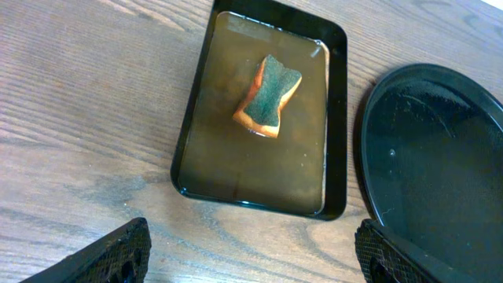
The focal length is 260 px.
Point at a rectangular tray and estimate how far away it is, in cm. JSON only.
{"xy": [266, 11], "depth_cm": 34.3}
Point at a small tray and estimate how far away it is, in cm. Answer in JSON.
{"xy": [203, 185], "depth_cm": 27.2}
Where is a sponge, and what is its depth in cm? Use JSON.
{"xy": [277, 81], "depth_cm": 30.6}
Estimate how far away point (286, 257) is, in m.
0.28
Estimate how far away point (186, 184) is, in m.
0.27
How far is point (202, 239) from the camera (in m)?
0.26
